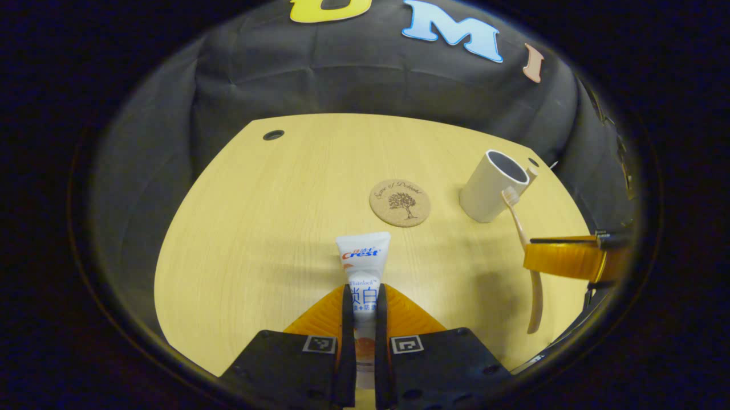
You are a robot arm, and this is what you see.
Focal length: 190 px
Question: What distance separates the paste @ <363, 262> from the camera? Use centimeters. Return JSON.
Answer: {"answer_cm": 14.5}

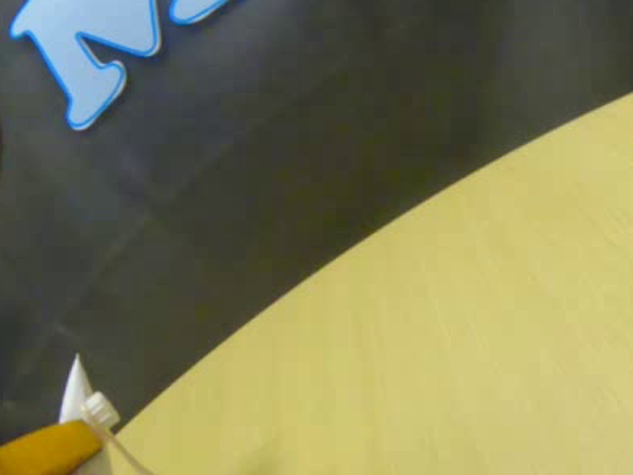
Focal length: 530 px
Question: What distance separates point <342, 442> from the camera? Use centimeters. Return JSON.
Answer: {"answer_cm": 35.9}

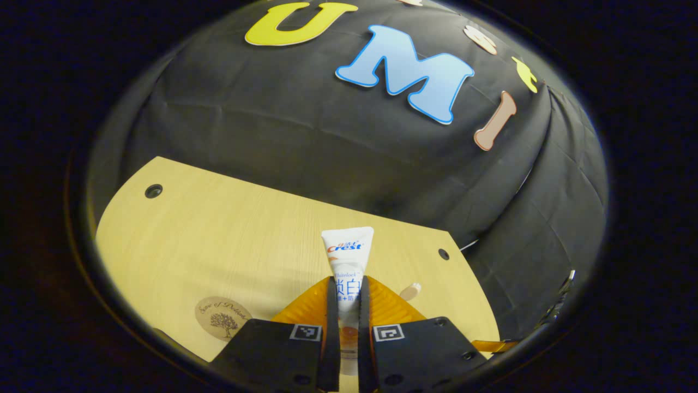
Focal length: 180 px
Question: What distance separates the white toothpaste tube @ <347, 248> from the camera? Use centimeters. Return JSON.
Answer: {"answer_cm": 13.9}

